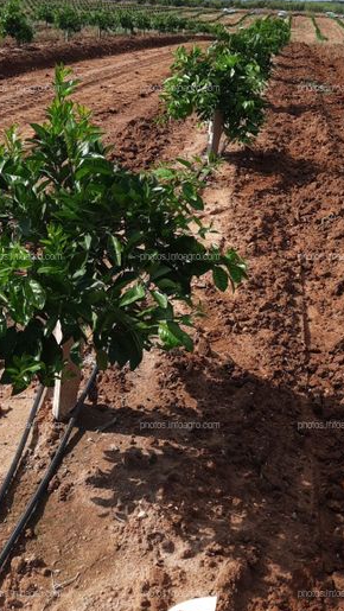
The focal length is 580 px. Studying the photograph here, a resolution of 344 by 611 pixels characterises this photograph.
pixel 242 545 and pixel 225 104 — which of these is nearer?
pixel 242 545

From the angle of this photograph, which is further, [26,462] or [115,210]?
[26,462]

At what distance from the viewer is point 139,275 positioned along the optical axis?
342 centimetres

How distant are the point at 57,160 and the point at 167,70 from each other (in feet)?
61.6

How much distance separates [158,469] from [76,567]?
2.74ft

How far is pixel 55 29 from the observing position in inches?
1631

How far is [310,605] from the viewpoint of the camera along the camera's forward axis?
134 inches

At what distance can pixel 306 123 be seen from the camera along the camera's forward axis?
1325cm

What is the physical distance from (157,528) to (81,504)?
21.0 inches

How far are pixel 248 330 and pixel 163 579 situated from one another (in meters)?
2.73

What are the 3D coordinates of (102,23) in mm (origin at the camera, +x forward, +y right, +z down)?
(39233, -4837, -19615)

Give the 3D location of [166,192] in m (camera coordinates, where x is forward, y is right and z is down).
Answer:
(3.56, -0.03, -0.70)

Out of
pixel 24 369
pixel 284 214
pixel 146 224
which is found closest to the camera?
pixel 24 369

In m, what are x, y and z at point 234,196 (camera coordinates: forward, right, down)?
(8.84, 0.96, -1.68)

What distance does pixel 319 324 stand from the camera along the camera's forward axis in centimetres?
593

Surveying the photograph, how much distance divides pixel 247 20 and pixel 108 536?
74.4 metres

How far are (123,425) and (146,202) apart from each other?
1.87 m

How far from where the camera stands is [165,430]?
448 centimetres

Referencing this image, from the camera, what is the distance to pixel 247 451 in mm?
4333

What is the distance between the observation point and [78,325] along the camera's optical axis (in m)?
3.23

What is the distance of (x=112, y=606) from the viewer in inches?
133

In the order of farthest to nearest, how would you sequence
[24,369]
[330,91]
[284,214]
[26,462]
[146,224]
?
1. [330,91]
2. [284,214]
3. [26,462]
4. [146,224]
5. [24,369]
